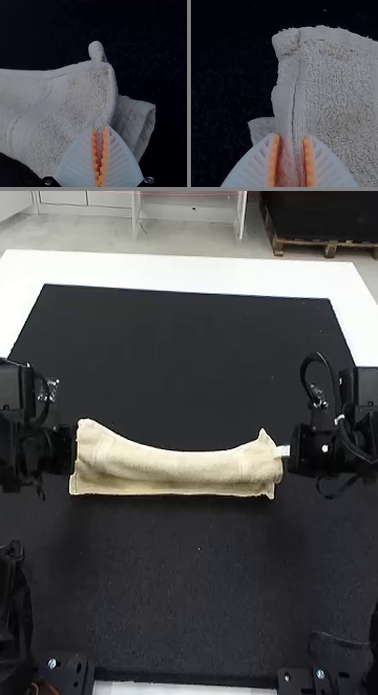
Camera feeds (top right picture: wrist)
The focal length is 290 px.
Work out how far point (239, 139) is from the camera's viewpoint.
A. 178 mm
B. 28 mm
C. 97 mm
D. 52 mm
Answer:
A.
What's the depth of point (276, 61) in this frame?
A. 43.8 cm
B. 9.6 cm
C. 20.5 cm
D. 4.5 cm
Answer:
C.
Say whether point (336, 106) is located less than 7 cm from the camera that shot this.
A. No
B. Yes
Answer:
A.
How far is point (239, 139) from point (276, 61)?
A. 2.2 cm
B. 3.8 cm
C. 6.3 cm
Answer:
C.
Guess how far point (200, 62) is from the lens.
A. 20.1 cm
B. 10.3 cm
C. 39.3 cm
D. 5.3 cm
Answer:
A.
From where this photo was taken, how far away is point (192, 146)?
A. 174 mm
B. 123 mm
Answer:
A.
